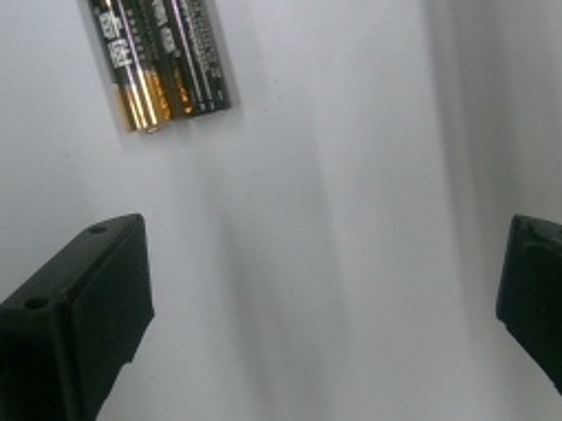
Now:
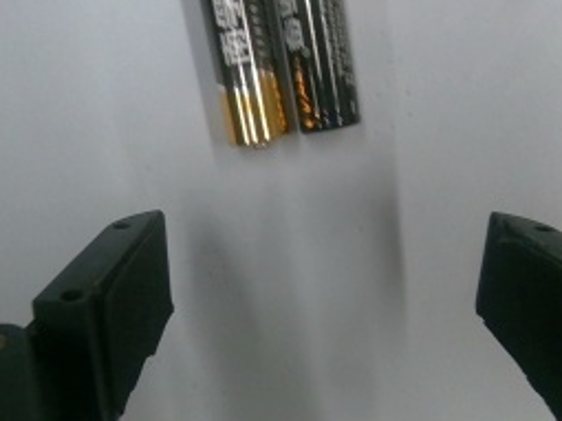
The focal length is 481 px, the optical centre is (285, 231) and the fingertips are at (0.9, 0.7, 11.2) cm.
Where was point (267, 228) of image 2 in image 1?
[174, 204]
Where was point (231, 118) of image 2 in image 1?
[125, 110]
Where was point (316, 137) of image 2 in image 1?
[199, 121]
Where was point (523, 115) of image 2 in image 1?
[376, 96]
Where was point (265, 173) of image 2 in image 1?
[164, 152]
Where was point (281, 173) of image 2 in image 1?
[177, 152]
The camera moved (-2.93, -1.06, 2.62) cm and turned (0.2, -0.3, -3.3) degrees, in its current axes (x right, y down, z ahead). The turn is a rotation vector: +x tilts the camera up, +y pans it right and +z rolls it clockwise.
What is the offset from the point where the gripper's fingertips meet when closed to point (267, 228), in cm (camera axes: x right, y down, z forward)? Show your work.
Same point in image 1: (174, 204)
Lens distortion: small
With the camera's turn undone = (174, 204) rotated by (-0.2, 0.3, 3.3) degrees = (178, 199)
Disparity in x = 178 − 267 = -89 px
Pixels from centre = 178 − 285 = -107 px
Depth = (focal length × move right − pixels from centre × move ahead) ÷ disparity = (481 × (-2.93) − (-107) × 2.62) ÷ (-89) = (-1409.33 − (-280.34)) ÷ (-89) = -1128.99 ÷ (-89) = 12.7 cm
Right of the camera = (x − centre x) × depth ÷ focal length = (267 − 285) × 12.7 ÷ 481 = -0.5 cm
Down from the camera = (y − centre y) × depth ÷ focal length = (228 − 231) × 12.7 ÷ 481 = -0.1 cm
From the fingertips = (right, down, depth) − fingertips = (-0.5, -0.1, 12.7) − (0.9, 0.7, 11.2) = (-1.4, -0.8, 1.5) cm
Between the fingers? no
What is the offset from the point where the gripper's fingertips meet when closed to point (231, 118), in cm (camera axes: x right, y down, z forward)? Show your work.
Same point in image 1: (125, 110)
Lens distortion: small
With the camera's turn undone = (125, 110) rotated by (-0.2, 0.3, 3.3) degrees = (135, 103)
Disparity in x = 135 − 231 = -96 px
Pixels from centre = 135 − 285 = -150 px
Depth = (focal length × move right − pixels from centre × move ahead) ÷ disparity = (481 × (-2.93) − (-150) × 2.62) ÷ (-96) = (-1409.33 − (-393)) ÷ (-96) = -1016.33 ÷ (-96) = 10.6 cm
Right of the camera = (x − centre x) × depth ÷ focal length = (231 − 285) × 10.6 ÷ 481 = -1.2 cm
Down from the camera = (y − centre y) × depth ÷ focal length = (118 − 231) × 10.6 ÷ 481 = -2.5 cm
From the fingertips = (right, down, depth) − fingertips = (-1.2, -2.5, 10.6) − (0.9, 0.7, 11.2) = (-2.1, -3.2, -0.6) cm
Between the fingers? no
